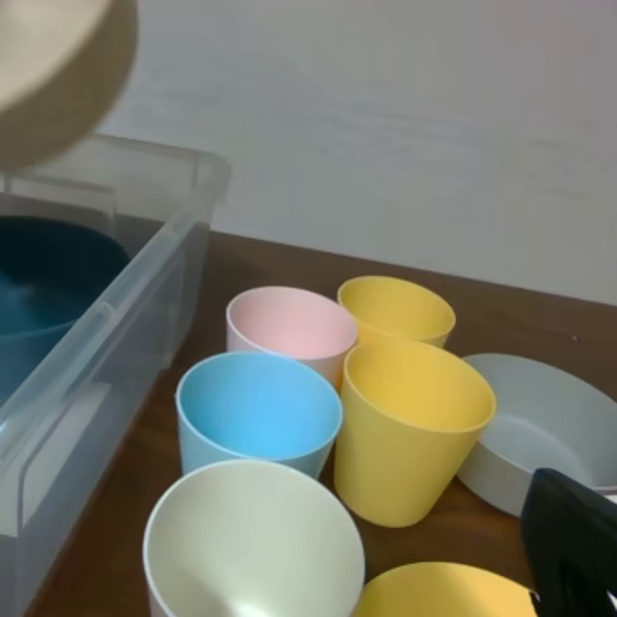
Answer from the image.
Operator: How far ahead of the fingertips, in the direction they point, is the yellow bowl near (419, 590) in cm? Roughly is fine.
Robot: 9 centimetres
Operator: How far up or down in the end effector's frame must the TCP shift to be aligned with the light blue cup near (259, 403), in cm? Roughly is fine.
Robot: down: 10 centimetres
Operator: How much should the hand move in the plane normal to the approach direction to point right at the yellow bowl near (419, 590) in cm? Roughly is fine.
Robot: right: 7 centimetres and down: 13 centimetres
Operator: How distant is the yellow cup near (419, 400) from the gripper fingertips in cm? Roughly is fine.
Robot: 25 centimetres
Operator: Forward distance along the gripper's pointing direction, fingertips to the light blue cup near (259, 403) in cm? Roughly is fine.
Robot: 18 centimetres
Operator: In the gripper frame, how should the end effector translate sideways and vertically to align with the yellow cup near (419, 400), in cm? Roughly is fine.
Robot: right: 10 centimetres and down: 11 centimetres
